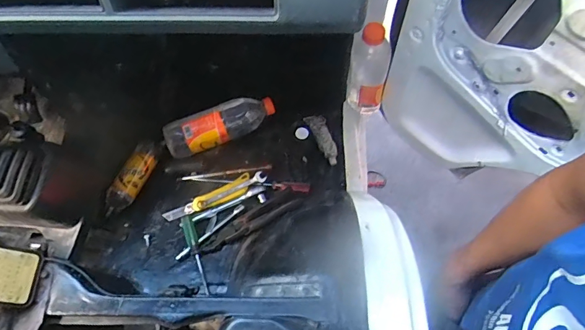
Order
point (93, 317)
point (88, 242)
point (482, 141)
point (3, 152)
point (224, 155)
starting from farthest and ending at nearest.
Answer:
point (224, 155), point (88, 242), point (482, 141), point (3, 152), point (93, 317)

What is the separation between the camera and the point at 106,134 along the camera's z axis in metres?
0.864

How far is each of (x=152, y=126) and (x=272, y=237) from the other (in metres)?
0.371

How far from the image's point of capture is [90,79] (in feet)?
2.676

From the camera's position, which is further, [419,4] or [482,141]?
[482,141]

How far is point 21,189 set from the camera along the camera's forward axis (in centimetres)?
68.3

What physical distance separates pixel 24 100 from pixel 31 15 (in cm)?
53.5

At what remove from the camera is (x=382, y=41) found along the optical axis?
738 mm

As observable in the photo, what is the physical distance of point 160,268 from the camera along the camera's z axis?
823mm

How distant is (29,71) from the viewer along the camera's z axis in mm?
795

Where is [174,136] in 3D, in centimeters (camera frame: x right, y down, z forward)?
(-25.6, -6.3, 90.9)

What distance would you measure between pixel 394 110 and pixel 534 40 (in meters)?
0.308

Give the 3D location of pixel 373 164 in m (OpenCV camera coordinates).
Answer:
(0.298, -0.003, 1.543)

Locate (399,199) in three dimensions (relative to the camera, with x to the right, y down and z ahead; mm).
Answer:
(380, 122, 1488)

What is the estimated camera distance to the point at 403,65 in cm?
77.1

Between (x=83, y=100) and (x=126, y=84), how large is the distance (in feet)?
0.288

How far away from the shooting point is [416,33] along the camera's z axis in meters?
0.688

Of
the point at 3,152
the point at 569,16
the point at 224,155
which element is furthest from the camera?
the point at 224,155

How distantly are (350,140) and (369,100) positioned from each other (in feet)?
0.499

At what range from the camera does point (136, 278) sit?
0.811m

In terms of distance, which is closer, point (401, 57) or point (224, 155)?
point (401, 57)

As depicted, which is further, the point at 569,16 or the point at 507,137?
the point at 507,137

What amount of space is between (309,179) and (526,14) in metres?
0.490
